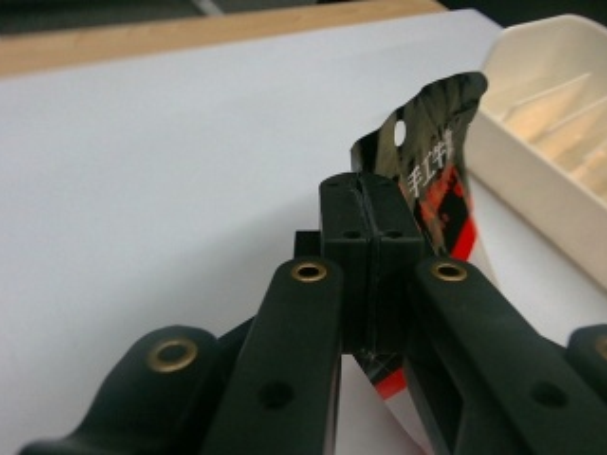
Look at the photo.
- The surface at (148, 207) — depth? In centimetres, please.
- 22.7 cm.
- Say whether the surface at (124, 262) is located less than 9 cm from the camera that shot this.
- Nope.
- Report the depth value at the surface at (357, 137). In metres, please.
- 0.305 m.
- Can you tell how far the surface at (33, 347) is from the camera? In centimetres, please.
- 17.2 cm.
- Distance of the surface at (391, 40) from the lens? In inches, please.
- 16.7 in.
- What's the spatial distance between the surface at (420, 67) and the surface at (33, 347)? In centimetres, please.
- 38.2 cm.
